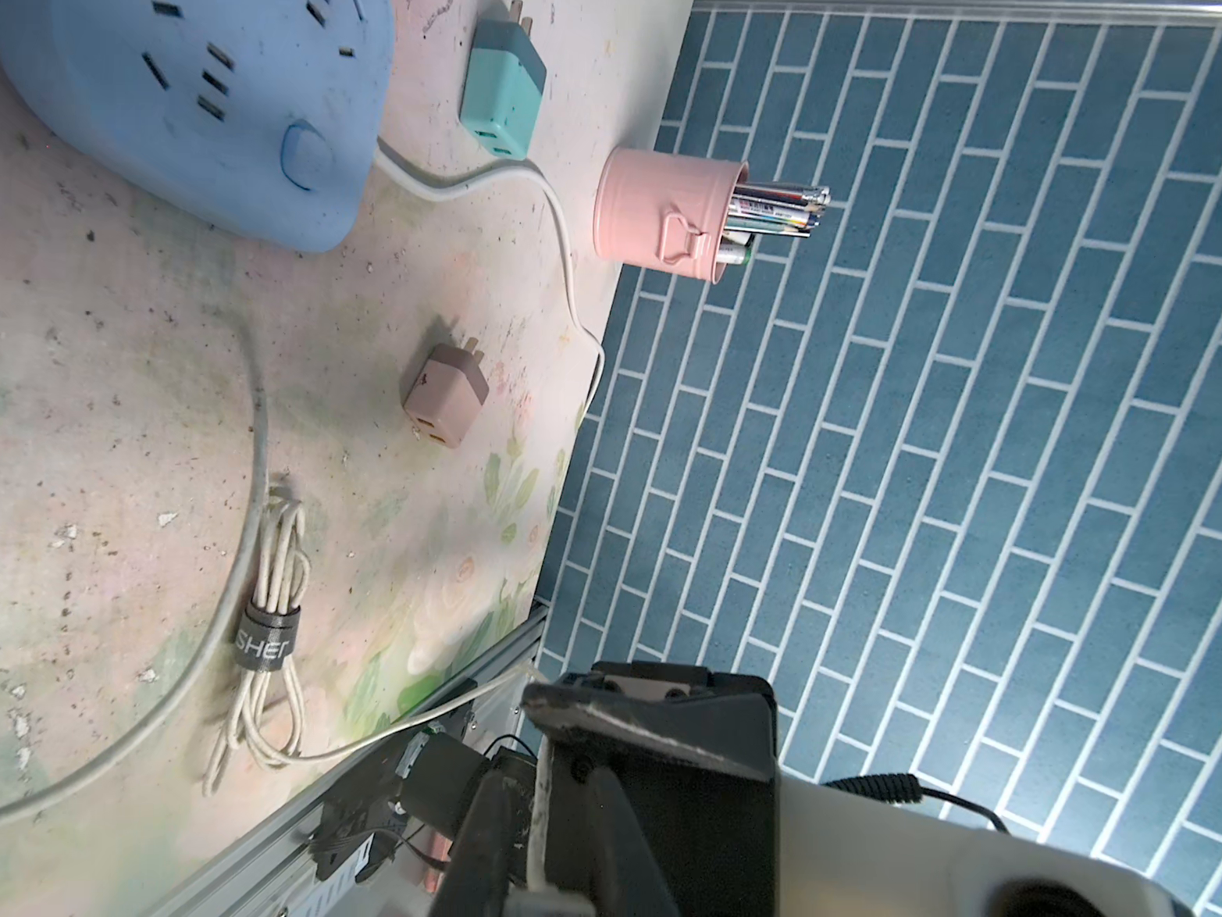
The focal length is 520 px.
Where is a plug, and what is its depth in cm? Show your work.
Location: (505, 69)
Edge pixels: (466, 71), (544, 84)
Span in pixels = √((544 − 466)² + (84 − 71)²) = 79 px
True span ≈ 4.3 cm
Depth = focal length × true span ÷ span in pixels = 520 × 4.3 ÷ 79 = 28.3 cm
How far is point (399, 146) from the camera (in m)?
0.244
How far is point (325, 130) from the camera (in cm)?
17.4
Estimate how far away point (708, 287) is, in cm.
63.6
